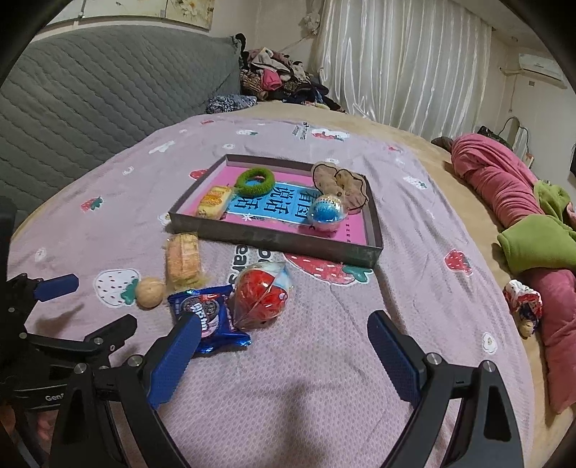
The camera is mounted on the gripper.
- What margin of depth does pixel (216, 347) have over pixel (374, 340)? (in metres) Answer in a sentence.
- Taking pixel (374, 340) as the reference, pixel (216, 347) is farther away by 0.065 m.
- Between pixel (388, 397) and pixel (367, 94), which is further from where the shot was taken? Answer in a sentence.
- From the camera's viewpoint, the farther of pixel (367, 94) and pixel (388, 397) is pixel (367, 94).
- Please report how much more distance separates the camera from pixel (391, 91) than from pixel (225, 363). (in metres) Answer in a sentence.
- Compared with pixel (225, 363), pixel (391, 91) is farther from the lens by 1.616 m.
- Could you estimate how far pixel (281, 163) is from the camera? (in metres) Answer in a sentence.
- From where the picture was taken, pixel (281, 163) is about 0.441 m away.
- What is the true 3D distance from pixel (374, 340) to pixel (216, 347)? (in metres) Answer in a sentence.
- The estimated distance from pixel (216, 347) to pixel (374, 340) is 0.129 m.
